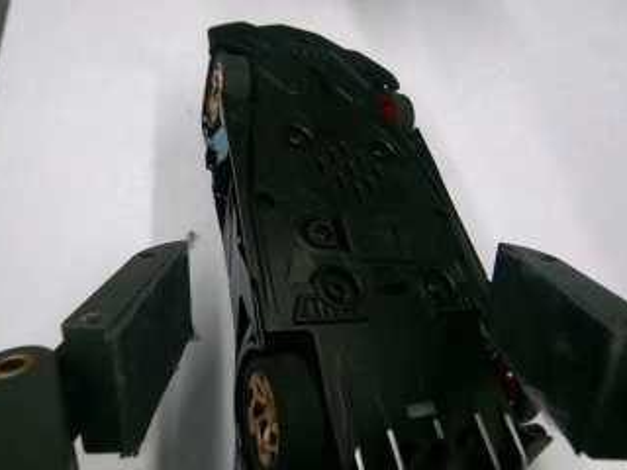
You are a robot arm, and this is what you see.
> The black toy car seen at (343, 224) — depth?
around 9.3 centimeters
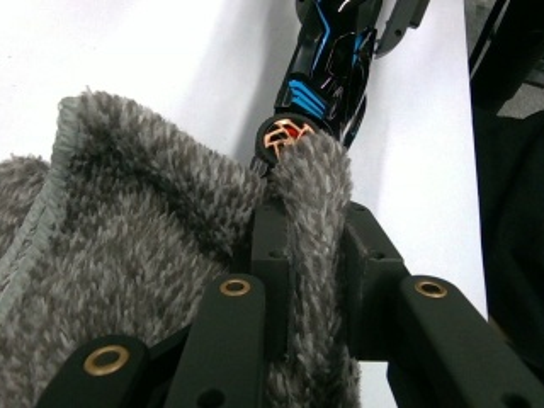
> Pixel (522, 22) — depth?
around 40.0 centimeters
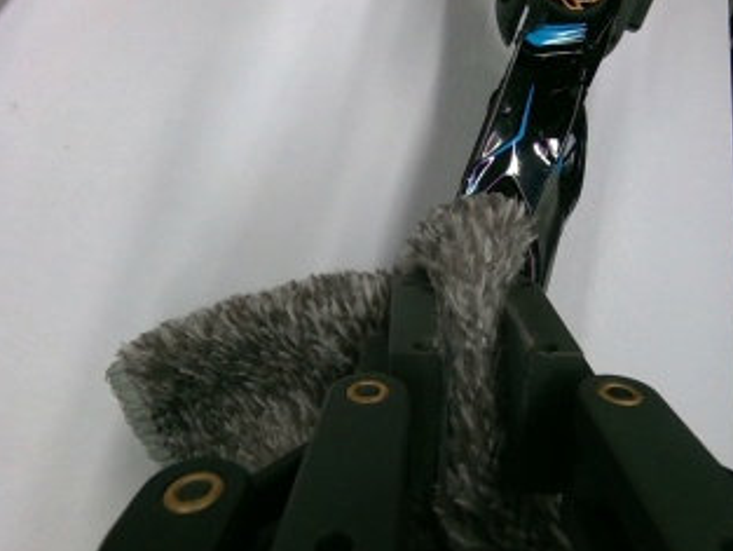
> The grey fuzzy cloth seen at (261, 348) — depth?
around 10.8 centimeters
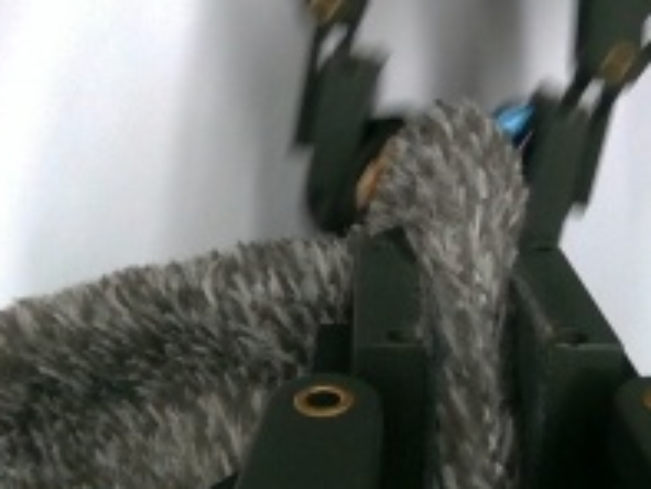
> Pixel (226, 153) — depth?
around 20.1 centimeters
